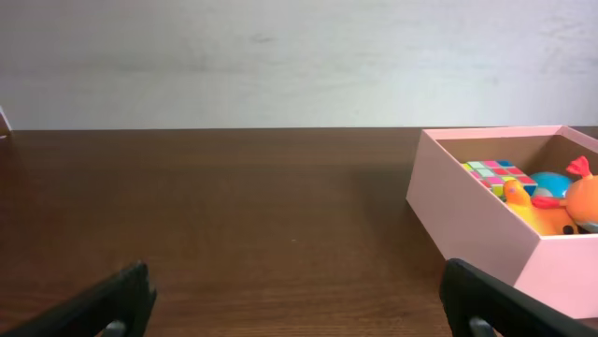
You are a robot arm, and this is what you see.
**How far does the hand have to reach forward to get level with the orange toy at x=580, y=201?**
159 mm

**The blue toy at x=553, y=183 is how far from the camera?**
345 mm

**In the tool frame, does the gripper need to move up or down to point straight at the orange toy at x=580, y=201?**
down

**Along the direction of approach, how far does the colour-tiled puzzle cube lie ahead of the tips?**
256 mm

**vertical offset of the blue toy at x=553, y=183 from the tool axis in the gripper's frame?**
down: 94 mm

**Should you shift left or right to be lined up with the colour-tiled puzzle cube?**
right

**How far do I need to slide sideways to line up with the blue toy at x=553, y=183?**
right: 293 mm

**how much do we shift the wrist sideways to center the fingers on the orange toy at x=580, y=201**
right: 253 mm

